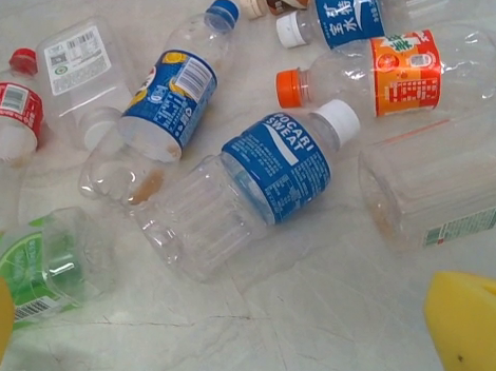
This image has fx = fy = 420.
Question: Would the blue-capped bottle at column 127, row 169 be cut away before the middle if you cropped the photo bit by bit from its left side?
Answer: yes

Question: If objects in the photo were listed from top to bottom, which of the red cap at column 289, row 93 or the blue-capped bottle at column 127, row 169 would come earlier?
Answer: the red cap

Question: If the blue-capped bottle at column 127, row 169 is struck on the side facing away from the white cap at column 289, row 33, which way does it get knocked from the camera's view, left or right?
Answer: right

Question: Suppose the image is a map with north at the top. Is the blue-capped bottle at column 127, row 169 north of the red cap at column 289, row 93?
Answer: no

